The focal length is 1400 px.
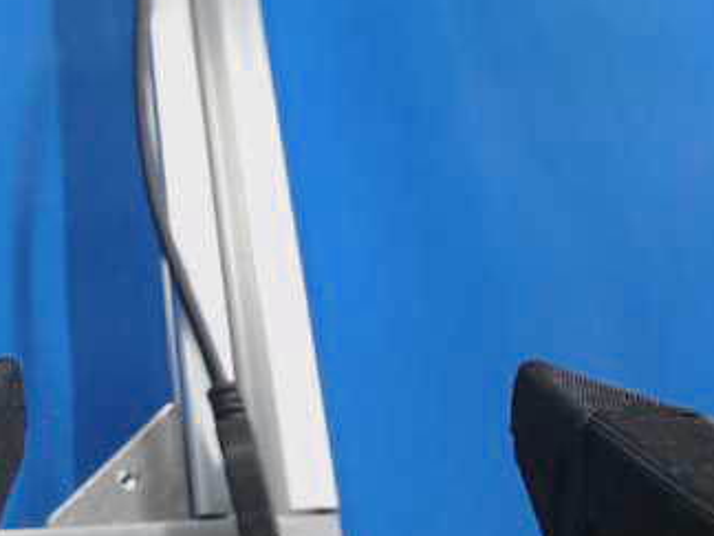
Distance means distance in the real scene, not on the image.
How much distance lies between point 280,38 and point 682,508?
12.80 inches

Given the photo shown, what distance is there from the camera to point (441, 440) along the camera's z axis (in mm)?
340

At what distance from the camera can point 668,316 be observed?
0.379 m

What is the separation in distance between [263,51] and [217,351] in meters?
0.095

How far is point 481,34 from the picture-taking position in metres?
0.433

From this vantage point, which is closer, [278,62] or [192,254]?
[192,254]

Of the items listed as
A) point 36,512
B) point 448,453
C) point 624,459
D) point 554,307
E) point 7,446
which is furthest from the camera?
point 554,307

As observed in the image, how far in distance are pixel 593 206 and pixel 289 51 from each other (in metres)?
0.098

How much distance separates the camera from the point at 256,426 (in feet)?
1.010

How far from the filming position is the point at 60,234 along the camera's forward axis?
354mm

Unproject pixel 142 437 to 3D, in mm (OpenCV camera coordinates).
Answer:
(-46, 36, 296)

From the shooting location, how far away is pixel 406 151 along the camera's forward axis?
0.397m

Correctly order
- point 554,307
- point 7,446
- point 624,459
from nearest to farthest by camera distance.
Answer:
point 624,459
point 7,446
point 554,307

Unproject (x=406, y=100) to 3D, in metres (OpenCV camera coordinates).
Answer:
(0.014, -0.048, 0.409)

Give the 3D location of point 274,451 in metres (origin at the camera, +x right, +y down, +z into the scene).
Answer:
(-0.018, 0.039, 0.300)

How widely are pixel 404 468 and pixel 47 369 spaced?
8.8 cm

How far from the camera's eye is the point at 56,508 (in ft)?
1.011

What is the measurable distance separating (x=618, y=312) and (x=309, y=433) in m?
0.110

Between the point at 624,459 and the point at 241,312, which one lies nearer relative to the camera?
the point at 624,459

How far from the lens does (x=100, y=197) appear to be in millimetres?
364

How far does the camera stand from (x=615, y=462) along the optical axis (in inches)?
4.72

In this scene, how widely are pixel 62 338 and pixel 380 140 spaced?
11.2 centimetres

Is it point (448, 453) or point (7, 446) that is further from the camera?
point (448, 453)
